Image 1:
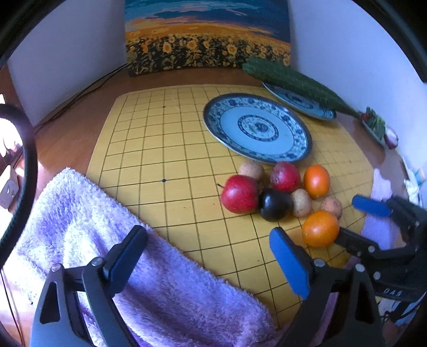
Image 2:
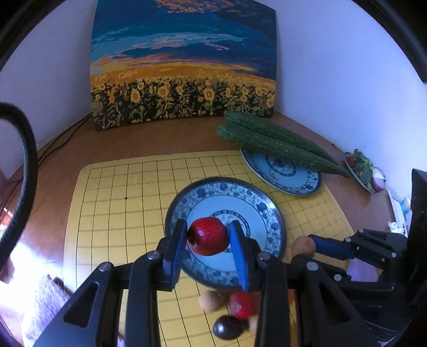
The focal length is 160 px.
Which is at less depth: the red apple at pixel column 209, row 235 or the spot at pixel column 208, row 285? the red apple at pixel column 209, row 235
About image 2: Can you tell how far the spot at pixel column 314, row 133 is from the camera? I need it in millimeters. 462 mm
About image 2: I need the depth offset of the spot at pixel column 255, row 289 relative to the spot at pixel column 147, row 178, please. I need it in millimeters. -166 mm
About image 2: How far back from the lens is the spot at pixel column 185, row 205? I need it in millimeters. 201 mm
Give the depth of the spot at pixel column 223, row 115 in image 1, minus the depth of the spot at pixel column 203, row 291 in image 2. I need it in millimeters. 66 mm
